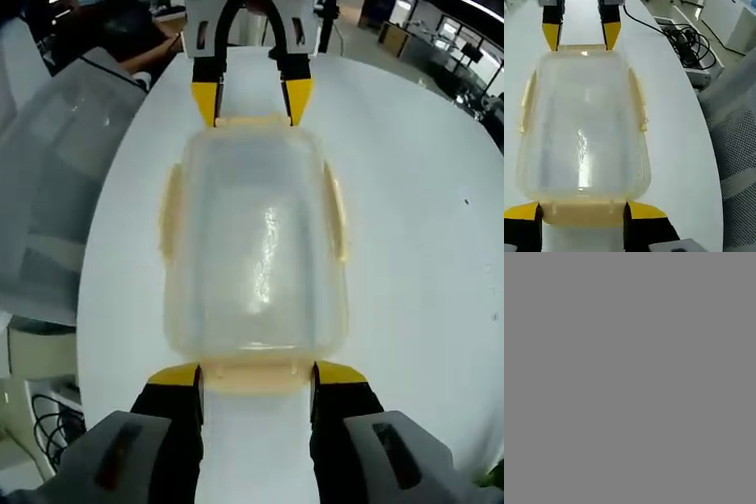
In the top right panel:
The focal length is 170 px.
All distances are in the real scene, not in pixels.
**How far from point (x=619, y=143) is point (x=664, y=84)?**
approximately 6.3 inches

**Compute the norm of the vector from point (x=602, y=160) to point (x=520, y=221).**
approximately 4.8 inches

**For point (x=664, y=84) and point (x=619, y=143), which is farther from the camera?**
point (x=664, y=84)

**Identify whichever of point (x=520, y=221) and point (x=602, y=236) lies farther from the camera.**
point (x=602, y=236)

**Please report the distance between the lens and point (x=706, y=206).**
approximately 8.5 inches

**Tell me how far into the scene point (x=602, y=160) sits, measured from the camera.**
approximately 7.3 inches

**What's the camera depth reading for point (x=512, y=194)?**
approximately 6.7 inches

